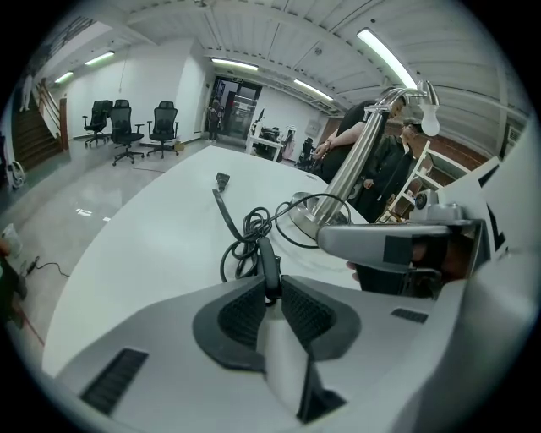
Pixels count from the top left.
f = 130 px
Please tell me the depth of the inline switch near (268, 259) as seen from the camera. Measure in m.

0.123 meters.

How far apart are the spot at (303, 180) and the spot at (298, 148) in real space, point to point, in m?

4.800 meters.

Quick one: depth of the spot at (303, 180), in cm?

50.6 centimeters.

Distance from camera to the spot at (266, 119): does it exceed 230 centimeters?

Yes.

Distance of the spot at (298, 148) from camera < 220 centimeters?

No.

